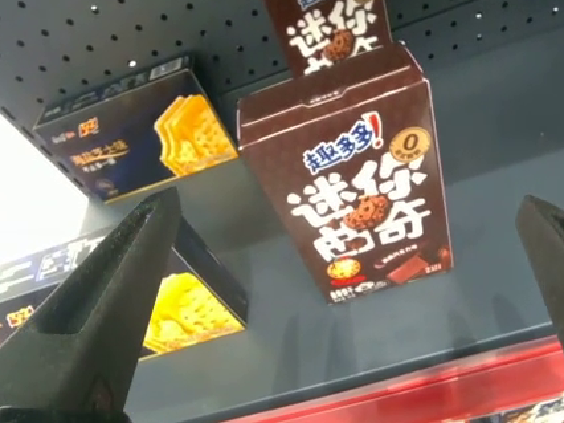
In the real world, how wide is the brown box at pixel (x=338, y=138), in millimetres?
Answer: 87 mm.
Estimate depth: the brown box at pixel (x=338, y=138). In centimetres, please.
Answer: 20.2 cm.
